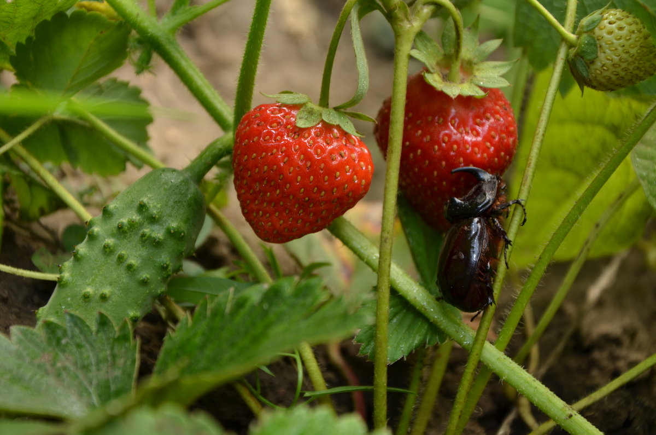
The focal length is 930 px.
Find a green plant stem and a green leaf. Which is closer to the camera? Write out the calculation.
Green plant stem: at (390, 199), depth ≈ 21.0 cm
Green leaf: at (249, 335), depth ≈ 17.2 cm
Depths: 17.2 < 21.0
Closer to the camera: green leaf
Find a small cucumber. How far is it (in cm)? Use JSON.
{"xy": [130, 250], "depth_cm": 22.0}
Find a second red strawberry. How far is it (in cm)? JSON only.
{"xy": [295, 173], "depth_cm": 22.0}
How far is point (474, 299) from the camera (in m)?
0.217
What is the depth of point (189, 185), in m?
0.233
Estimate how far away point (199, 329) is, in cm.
18.1
